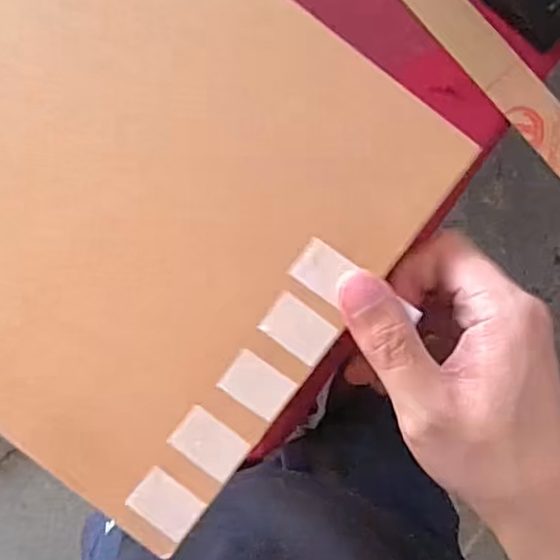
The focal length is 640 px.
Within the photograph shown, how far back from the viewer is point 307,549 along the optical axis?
16.79 inches

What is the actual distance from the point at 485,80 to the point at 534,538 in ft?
1.598

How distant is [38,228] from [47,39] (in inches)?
3.00

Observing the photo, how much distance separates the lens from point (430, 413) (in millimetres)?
235

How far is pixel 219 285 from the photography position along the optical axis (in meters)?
0.268

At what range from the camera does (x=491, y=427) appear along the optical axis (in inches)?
9.19

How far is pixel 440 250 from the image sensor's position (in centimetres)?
26.7

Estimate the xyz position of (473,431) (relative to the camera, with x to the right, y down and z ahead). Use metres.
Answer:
(0.072, 0.056, 0.234)

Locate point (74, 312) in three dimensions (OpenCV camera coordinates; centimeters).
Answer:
(-8.1, 1.2, 26.1)

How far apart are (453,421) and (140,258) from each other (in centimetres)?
13.9

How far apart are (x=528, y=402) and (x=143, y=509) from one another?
15.3cm

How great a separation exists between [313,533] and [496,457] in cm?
23.9

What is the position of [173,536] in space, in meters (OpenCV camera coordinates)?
(-0.040, 0.098, 0.254)

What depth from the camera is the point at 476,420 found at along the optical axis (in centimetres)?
23.4

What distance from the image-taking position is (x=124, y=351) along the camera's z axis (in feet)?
0.869

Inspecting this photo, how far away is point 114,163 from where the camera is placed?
26.5 centimetres

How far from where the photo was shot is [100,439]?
0.258 meters

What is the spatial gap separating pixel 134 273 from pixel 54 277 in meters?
0.031
